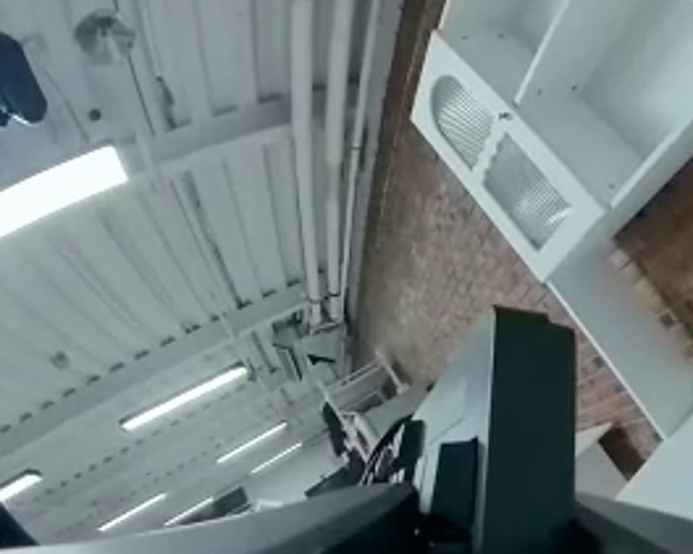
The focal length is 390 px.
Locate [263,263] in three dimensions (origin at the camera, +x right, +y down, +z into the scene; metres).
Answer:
(-0.704, -0.112, 3.535)

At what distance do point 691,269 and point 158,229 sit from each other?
2845 mm

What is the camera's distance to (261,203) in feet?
9.547

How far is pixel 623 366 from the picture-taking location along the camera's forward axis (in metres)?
0.783

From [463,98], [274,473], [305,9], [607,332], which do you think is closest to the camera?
[607,332]

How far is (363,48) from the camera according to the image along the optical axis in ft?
5.916

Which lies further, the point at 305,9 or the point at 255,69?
the point at 255,69

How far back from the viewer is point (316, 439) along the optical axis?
5038mm

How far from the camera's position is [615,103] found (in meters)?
0.761

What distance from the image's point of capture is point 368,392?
359.8cm

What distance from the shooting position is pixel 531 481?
3.09 inches

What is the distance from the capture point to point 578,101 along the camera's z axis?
2.742 ft

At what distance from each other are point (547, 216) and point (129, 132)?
2015mm

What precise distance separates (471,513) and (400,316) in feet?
9.714

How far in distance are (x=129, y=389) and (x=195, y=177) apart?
2.242 m

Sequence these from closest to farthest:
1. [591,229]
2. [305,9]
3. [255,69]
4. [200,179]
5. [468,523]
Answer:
[468,523] < [591,229] < [305,9] < [255,69] < [200,179]

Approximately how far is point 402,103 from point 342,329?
292.1cm

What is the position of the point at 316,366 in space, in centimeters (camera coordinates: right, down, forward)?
(-36.0, 99.7, 456.8)

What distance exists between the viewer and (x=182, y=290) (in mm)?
3298

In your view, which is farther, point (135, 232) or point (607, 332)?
point (135, 232)

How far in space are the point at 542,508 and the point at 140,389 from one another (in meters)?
4.357

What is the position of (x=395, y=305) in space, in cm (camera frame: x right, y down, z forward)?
(35.9, 21.8, 302.3)

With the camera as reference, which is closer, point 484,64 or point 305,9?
point 484,64
